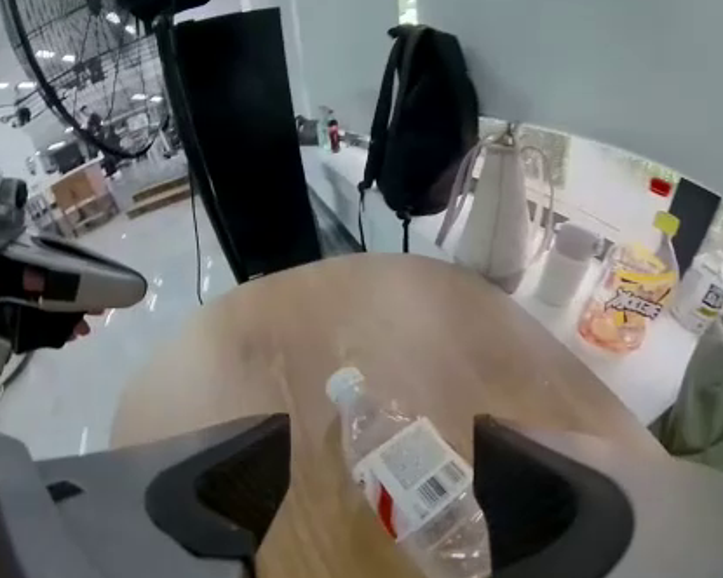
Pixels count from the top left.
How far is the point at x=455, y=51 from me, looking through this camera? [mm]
~455 millimetres.
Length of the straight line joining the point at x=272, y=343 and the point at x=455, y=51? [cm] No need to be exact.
~69 centimetres.
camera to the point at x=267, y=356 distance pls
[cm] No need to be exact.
~28 centimetres.
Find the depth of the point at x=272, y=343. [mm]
~290 millimetres.
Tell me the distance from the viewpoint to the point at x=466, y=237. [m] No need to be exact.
~0.39 metres.
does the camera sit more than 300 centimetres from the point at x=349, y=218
No.
